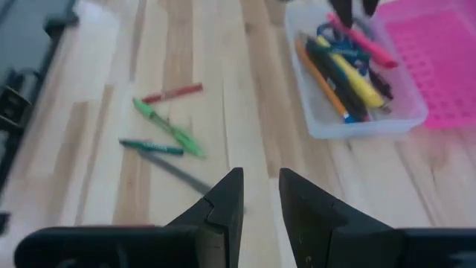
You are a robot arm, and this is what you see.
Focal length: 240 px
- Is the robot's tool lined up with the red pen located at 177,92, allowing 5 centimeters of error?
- No
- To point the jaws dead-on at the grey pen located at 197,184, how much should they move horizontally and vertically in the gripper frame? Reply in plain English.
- The alignment correction needed for the grey pen located at 197,184 in the gripper's own frame is 5.9 centimeters left and 9.4 centimeters down.
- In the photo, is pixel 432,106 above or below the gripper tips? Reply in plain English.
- Pixel 432,106 appears above the gripper tips in the photo.
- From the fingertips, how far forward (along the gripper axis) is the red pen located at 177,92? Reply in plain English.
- The approach-axis offset between the TCP and the red pen located at 177,92 is 25.0 centimeters.
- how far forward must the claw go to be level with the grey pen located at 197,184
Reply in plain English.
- Only counting the approach direction, the grey pen located at 197,184 is forward of the fingertip plane by 14.6 centimeters.
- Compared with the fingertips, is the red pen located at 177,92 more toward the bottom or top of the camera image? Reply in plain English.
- The red pen located at 177,92 is closer to the top edge than the fingertips.
